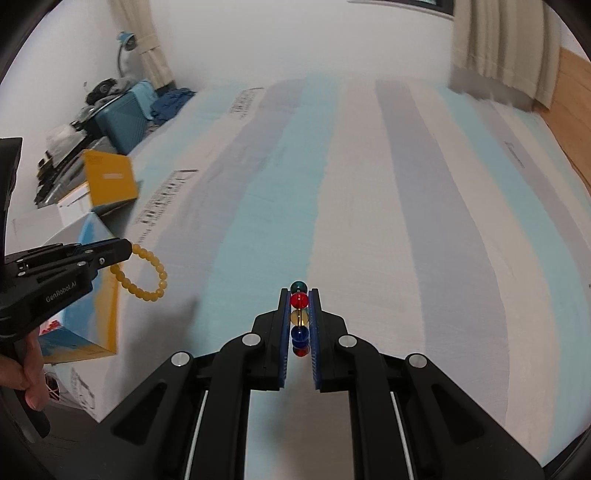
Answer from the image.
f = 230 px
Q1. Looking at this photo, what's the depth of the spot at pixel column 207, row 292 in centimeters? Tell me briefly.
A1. That's 30.2 cm.

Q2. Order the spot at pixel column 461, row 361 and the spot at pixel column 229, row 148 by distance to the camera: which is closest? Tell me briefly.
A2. That would be the spot at pixel column 461, row 361.

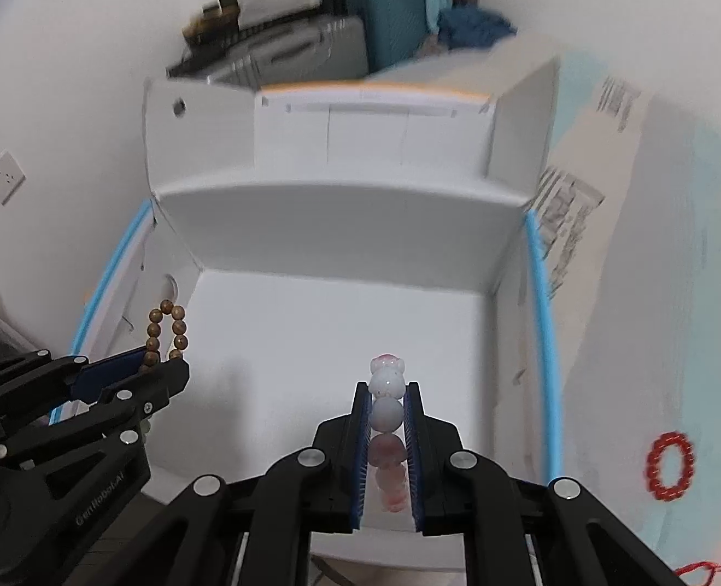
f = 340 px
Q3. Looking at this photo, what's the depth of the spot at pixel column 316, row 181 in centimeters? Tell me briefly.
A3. That's 24.5 cm.

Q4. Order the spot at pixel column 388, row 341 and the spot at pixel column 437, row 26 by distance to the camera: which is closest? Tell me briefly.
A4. That would be the spot at pixel column 388, row 341.

